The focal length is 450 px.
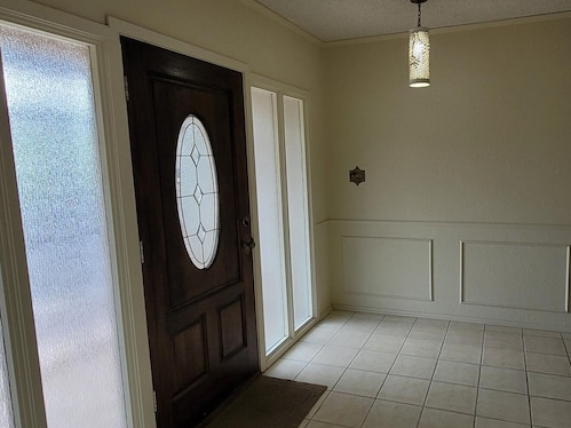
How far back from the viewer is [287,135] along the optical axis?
12.3 feet

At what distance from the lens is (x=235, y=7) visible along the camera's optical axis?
9.34 ft

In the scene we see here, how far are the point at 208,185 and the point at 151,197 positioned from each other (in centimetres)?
50

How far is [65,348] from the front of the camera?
1.85 meters

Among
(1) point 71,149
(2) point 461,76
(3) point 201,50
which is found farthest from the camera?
(2) point 461,76

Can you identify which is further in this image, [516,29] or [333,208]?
[333,208]

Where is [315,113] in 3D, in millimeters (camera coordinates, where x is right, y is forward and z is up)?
(271, 4028, 904)

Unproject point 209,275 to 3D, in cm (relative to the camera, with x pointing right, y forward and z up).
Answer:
(-44, 266, -36)

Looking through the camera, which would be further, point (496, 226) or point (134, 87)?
point (496, 226)

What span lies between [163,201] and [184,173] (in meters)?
0.24

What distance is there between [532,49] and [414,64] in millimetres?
1529

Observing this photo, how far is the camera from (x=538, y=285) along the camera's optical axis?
369cm

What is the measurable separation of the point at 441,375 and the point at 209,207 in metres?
1.92

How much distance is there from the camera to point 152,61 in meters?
2.19

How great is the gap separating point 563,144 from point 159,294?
3.24m

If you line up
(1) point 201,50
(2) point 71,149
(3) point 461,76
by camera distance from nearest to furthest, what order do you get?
(2) point 71,149 < (1) point 201,50 < (3) point 461,76

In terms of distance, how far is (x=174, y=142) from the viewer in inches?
92.7

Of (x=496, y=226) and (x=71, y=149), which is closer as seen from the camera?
(x=71, y=149)

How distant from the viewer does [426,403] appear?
2683 mm

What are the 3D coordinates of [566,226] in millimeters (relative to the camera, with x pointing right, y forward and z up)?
(2280, 3534, -98)

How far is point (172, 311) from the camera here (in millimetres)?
2360

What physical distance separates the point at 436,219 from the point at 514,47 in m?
1.54

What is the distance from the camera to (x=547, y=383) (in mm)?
2844
